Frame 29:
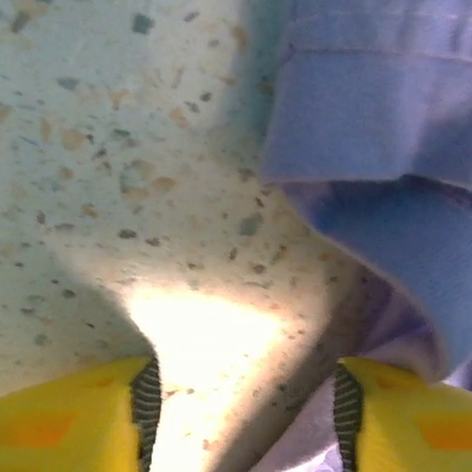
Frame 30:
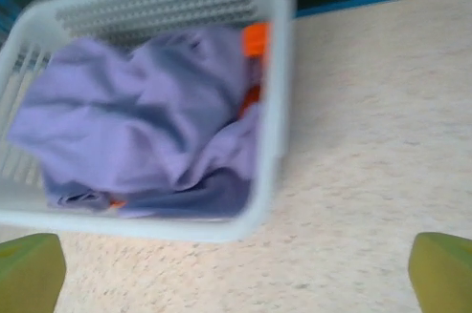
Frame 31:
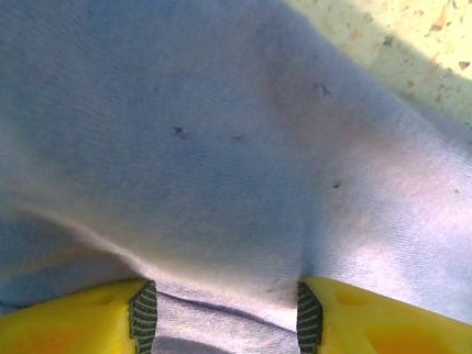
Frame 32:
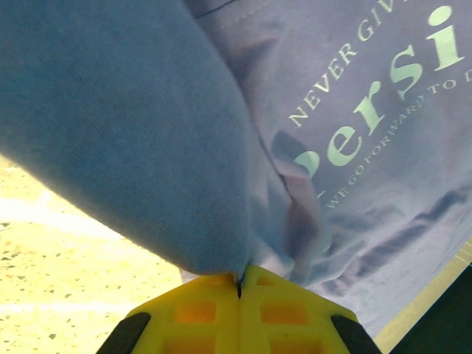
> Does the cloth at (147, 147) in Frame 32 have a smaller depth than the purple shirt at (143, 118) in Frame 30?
yes
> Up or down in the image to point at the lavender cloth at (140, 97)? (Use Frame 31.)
up
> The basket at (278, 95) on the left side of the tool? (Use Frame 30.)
no
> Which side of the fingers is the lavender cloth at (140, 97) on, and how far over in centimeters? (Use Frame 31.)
left 1.3 centimetres
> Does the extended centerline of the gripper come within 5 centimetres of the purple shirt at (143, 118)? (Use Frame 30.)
no
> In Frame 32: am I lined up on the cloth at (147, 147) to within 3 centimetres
no
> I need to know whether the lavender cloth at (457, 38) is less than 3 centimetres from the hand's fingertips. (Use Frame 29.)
no
